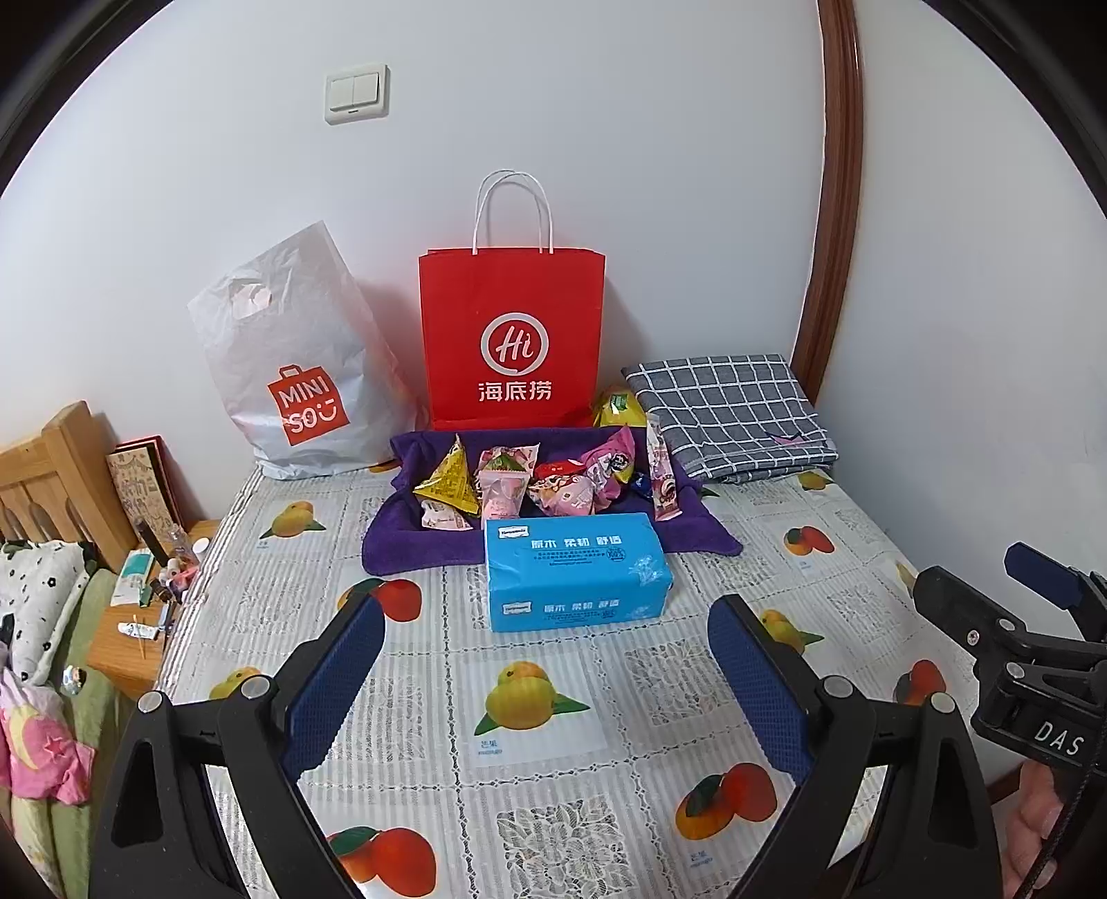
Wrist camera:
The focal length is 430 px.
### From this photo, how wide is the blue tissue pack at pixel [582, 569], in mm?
Width-wise, the blue tissue pack at pixel [582, 569] comes in at 98mm.

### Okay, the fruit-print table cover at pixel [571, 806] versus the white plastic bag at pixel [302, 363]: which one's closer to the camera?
Of the two, the fruit-print table cover at pixel [571, 806] and the white plastic bag at pixel [302, 363], the one nearest the camera is the fruit-print table cover.

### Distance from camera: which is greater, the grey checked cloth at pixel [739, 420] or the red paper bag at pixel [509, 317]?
Of the pair the grey checked cloth at pixel [739, 420] and the red paper bag at pixel [509, 317], the one farther out is the grey checked cloth.

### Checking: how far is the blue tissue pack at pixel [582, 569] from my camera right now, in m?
Along the camera's viewing axis, the blue tissue pack at pixel [582, 569] is 0.336m out.

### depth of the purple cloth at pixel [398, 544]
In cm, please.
Looking through the camera, the purple cloth at pixel [398, 544] is about 38.8cm away.

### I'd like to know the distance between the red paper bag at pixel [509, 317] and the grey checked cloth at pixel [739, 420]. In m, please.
The distance from the red paper bag at pixel [509, 317] to the grey checked cloth at pixel [739, 420] is 0.388m.

